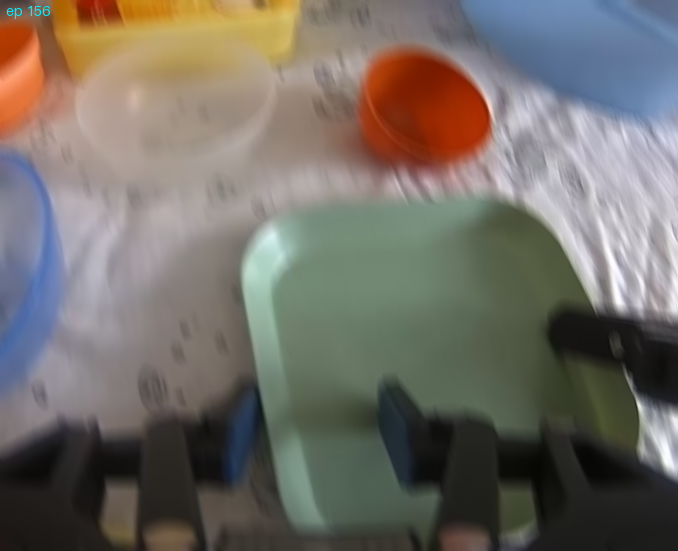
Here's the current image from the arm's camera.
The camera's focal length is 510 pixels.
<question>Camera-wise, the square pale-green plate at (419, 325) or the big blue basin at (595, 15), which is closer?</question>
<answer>The square pale-green plate.</answer>
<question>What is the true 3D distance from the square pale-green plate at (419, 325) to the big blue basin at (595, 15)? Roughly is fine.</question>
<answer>~8 inches.</answer>
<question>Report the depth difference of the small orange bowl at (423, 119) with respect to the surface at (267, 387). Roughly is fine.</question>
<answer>~3 inches.</answer>
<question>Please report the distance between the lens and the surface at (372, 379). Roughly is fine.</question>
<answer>~7 inches.</answer>
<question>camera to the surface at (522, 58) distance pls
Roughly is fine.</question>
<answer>~12 inches.</answer>
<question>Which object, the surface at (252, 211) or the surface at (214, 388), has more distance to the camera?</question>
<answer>The surface at (252, 211).</answer>
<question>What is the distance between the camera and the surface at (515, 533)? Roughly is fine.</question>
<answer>~6 inches.</answer>
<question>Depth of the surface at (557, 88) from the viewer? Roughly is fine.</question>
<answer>~12 inches.</answer>
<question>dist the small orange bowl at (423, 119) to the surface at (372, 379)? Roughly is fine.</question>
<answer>~6 inches.</answer>
